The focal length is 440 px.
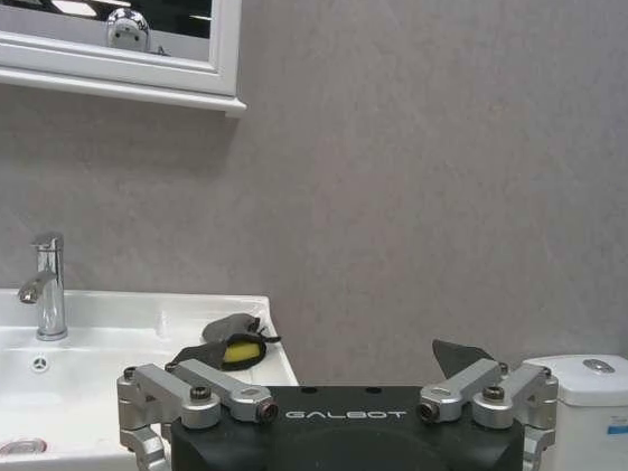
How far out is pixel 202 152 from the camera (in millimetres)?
843

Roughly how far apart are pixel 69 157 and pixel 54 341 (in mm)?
332

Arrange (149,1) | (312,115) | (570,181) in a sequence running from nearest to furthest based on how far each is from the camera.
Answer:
(149,1)
(312,115)
(570,181)

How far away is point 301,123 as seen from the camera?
881mm

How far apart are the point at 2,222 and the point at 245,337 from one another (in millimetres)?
492

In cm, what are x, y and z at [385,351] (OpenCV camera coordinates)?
(16.7, 27.3, 101.6)

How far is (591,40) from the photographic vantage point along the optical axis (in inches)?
39.90

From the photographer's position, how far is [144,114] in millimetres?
807

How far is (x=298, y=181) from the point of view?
2.947ft

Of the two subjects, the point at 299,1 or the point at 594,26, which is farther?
the point at 594,26

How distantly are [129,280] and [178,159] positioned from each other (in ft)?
0.84

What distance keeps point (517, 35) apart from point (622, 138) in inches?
15.33

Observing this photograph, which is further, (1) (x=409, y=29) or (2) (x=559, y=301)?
(2) (x=559, y=301)

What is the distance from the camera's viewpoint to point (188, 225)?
2.814 feet

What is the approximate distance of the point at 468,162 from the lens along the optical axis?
38.92 inches

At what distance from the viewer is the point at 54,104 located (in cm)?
76.8

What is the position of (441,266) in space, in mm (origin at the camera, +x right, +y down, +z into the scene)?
(296, 73, 1015)

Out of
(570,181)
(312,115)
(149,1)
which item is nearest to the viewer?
(149,1)

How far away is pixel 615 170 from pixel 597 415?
59.3 centimetres

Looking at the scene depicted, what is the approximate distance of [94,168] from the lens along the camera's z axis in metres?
0.80

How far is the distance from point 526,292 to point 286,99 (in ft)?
2.46

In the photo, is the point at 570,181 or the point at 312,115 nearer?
the point at 312,115

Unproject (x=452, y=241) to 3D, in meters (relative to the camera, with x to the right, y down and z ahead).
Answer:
(0.320, 0.013, 1.012)
